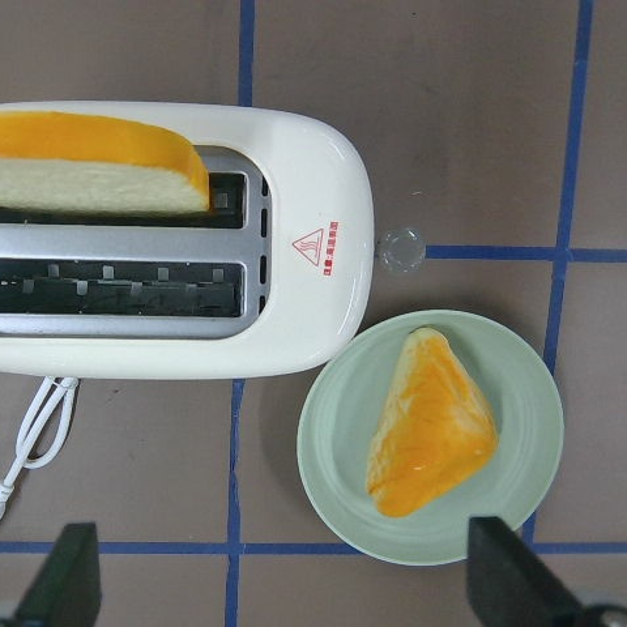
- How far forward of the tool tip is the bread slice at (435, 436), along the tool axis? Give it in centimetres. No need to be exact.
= 26
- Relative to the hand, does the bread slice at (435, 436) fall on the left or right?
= right
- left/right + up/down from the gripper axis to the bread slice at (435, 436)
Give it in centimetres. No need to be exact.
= right 13, down 5
